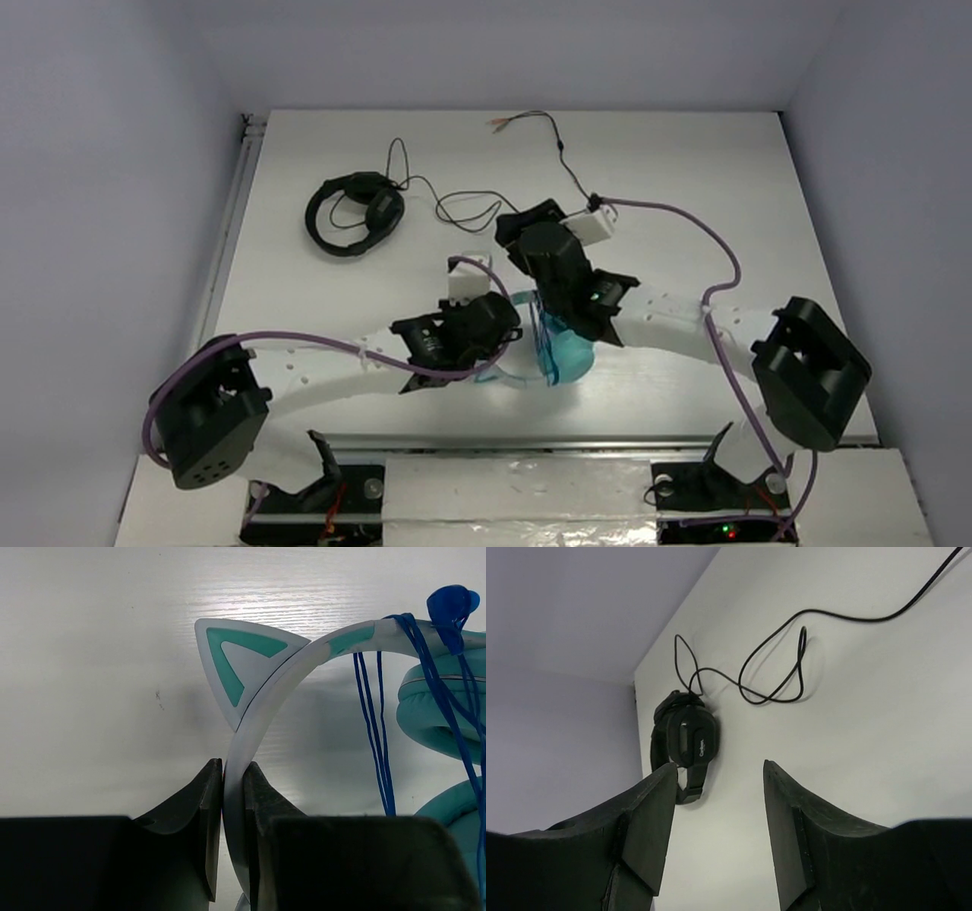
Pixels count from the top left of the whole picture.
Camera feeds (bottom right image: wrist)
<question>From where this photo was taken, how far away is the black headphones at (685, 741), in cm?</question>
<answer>About 40.3 cm.</answer>
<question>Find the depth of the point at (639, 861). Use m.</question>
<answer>I'd estimate 0.087 m.</answer>
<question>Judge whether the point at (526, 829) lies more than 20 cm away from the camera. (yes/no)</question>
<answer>yes</answer>
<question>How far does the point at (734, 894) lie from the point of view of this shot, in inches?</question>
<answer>Its depth is about 15.3 in.</answer>
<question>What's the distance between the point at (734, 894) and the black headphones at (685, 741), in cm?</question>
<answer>My estimate is 21.1 cm.</answer>
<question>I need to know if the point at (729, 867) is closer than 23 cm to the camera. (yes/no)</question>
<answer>no</answer>
